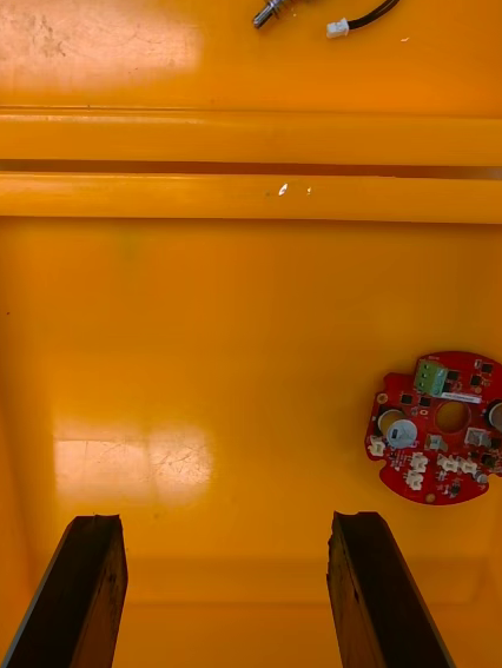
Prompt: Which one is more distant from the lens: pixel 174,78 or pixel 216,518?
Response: pixel 216,518

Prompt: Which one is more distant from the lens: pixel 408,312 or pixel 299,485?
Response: pixel 299,485

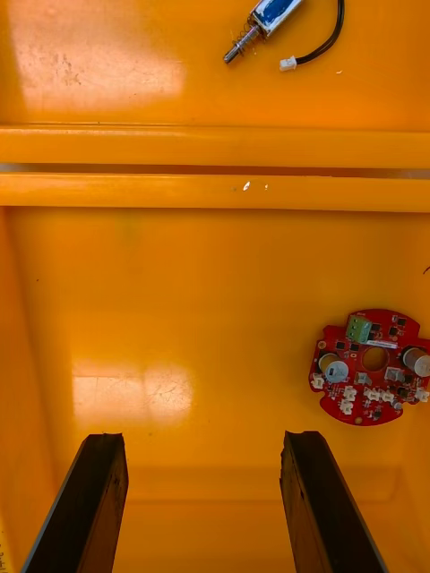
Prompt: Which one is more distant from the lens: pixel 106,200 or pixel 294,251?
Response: pixel 294,251

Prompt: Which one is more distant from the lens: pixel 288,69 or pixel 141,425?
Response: pixel 141,425

